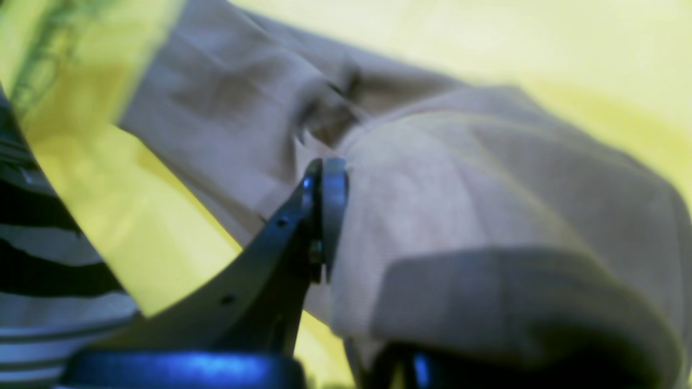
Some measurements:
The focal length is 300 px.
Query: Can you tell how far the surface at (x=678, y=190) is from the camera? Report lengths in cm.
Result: Estimated at 15.8 cm.
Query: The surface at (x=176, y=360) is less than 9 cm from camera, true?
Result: yes
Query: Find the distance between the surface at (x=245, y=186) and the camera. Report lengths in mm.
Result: Somewhere near 217 mm.
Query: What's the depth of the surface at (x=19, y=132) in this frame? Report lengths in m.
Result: Around 0.357 m.
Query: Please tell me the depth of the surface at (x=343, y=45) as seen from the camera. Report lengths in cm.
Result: Depth: 22.8 cm.
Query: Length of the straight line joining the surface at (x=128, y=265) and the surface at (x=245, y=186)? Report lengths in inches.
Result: Estimated: 5.9 in.
